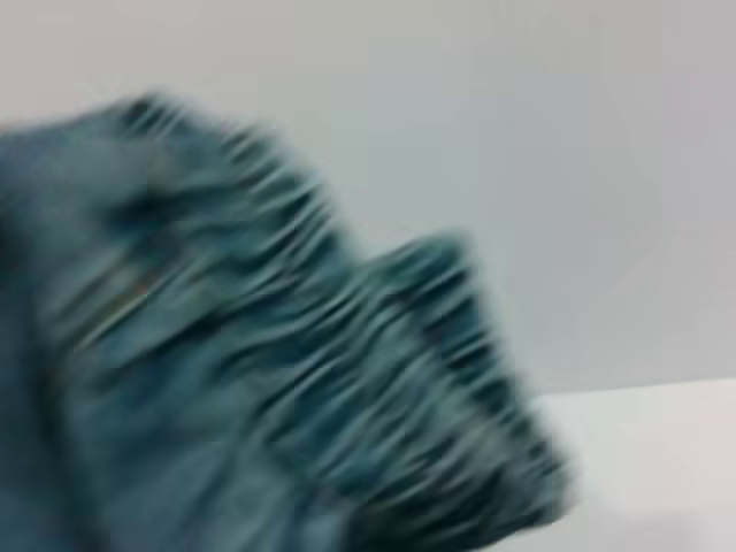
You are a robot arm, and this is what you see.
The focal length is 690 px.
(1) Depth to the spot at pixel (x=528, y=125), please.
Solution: The spot at pixel (x=528, y=125) is at a depth of 35.7 cm.
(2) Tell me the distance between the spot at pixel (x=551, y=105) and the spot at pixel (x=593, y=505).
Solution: Taking depth into account, the spot at pixel (x=551, y=105) and the spot at pixel (x=593, y=505) are 19.4 cm apart.
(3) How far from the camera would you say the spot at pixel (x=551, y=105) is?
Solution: The spot at pixel (x=551, y=105) is at a depth of 34.8 cm.
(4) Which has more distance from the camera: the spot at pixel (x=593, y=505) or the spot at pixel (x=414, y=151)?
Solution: Depth comparison of the spot at pixel (x=414, y=151) and the spot at pixel (x=593, y=505): the farther is the spot at pixel (x=414, y=151).
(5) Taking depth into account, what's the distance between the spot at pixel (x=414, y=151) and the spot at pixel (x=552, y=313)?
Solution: The segment joining the spot at pixel (x=414, y=151) and the spot at pixel (x=552, y=313) has a length of 12.3 cm.
